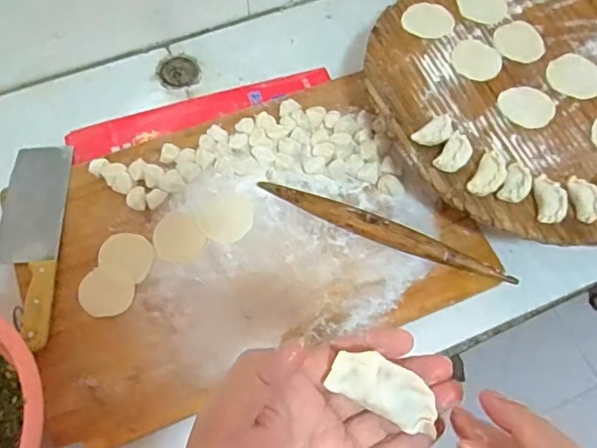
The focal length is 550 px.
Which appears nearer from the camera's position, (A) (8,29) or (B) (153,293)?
(B) (153,293)

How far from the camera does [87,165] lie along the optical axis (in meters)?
0.73

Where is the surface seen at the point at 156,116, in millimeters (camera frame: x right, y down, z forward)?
(-213, -162, 817)

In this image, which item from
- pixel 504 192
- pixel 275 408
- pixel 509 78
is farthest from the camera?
pixel 509 78

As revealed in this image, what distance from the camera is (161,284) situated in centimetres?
67.0

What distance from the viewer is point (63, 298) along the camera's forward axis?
0.65 meters

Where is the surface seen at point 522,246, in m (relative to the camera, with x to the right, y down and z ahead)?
(0.324, 0.032, 0.799)

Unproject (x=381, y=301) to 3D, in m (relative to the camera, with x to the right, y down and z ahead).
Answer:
(0.101, 0.095, 0.670)

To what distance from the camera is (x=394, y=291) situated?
2.220 feet

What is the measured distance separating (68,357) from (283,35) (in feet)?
1.89

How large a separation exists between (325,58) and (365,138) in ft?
0.64

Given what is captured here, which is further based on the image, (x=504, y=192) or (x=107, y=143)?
(x=107, y=143)

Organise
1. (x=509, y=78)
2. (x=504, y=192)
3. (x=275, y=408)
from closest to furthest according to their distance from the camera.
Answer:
(x=275, y=408) → (x=504, y=192) → (x=509, y=78)

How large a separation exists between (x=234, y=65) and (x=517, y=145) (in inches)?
17.36

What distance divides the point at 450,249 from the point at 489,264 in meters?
0.05

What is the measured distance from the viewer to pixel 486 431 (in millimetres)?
254

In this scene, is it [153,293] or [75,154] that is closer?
[153,293]

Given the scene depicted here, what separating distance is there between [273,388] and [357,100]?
2.049 ft

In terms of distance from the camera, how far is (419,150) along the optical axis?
0.64m

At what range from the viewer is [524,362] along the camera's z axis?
4.656 ft

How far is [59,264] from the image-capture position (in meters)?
0.67

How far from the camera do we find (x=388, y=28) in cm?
73.9

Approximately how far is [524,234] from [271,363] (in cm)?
45.6
